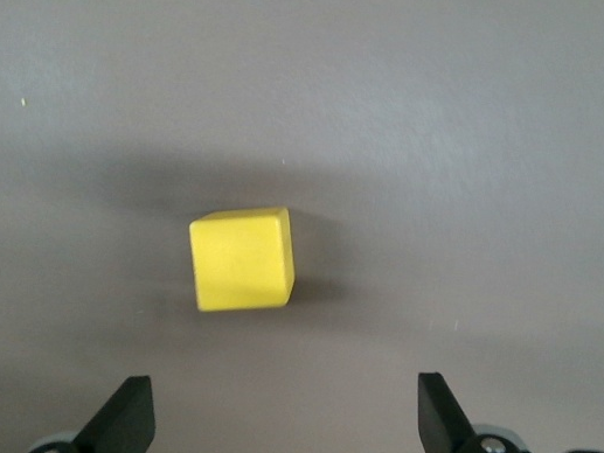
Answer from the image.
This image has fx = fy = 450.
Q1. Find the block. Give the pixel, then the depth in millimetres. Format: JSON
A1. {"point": [240, 257], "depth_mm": 252}

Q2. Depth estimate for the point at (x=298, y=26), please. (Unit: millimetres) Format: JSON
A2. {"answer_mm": 269}

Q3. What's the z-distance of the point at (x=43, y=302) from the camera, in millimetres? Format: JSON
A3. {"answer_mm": 308}

